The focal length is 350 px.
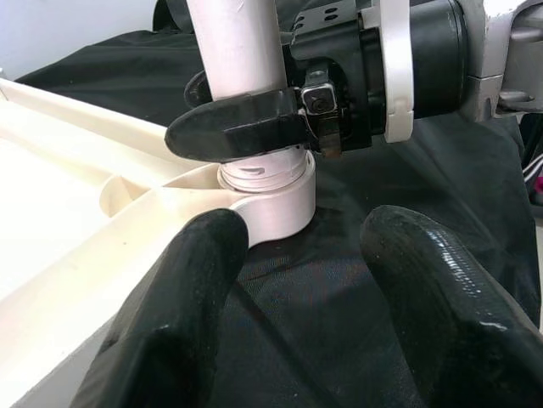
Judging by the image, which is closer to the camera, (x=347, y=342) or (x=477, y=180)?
(x=347, y=342)

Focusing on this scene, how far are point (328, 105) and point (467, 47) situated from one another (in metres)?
0.056

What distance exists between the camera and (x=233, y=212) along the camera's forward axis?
10.1 centimetres

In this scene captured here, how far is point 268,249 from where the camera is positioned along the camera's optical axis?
0.651 feet

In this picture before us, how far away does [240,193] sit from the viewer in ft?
0.563

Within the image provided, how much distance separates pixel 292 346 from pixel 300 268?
0.135ft

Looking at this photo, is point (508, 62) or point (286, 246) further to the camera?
point (286, 246)

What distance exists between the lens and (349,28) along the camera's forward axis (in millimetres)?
126

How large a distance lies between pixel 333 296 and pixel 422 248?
108 millimetres

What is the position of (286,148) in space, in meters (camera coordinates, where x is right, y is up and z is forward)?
(0.006, 0.024, 0.146)

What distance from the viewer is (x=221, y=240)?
3.26 inches

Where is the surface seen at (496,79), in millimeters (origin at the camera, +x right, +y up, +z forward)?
(84, 47, 127)

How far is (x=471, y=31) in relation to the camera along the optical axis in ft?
0.408

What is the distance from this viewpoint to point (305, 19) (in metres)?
0.146

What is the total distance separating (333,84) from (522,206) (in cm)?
14.9

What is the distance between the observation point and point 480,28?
4.71 inches

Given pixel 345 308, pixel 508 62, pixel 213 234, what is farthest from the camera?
pixel 345 308

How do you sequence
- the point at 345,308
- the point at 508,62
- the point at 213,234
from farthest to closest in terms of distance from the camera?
the point at 345,308
the point at 508,62
the point at 213,234

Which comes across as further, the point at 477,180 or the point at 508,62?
the point at 477,180

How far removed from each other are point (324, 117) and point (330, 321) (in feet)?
0.312

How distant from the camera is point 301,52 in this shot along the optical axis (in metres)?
0.132

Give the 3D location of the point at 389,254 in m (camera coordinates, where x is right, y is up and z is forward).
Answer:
(0.028, -0.012, 0.083)
